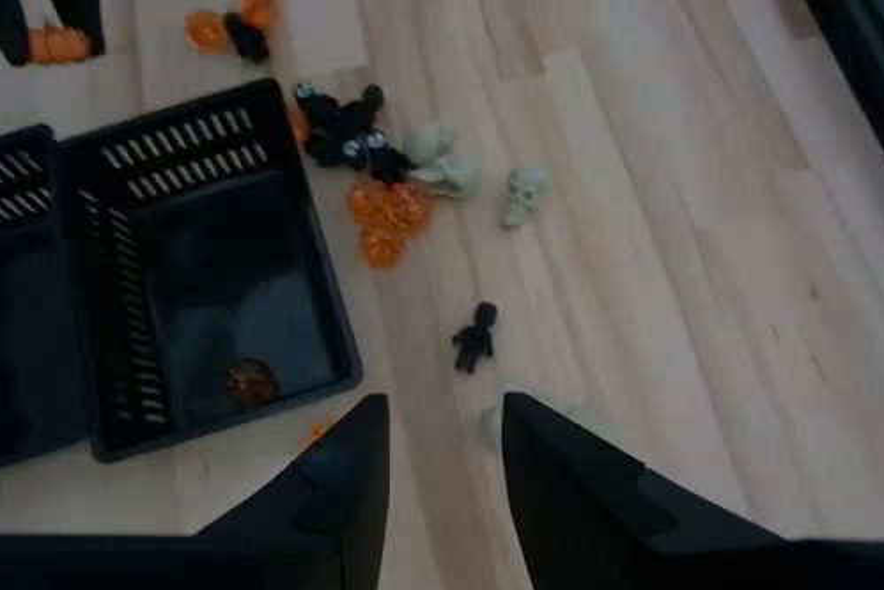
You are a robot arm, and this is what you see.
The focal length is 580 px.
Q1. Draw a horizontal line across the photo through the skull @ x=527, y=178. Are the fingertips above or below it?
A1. below

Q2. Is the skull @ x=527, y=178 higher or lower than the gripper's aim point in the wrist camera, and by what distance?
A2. 2.1 cm up

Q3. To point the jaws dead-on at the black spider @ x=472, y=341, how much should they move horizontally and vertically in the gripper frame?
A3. 3.0 cm right and 5.1 cm down

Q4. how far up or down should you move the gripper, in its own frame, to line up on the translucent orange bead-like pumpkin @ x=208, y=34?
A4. 9.5 cm up

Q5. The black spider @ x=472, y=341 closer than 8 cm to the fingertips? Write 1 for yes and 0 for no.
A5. 0

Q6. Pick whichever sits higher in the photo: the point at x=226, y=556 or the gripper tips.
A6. the gripper tips

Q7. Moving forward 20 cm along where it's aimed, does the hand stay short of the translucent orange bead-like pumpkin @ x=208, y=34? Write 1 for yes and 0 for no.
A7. 1

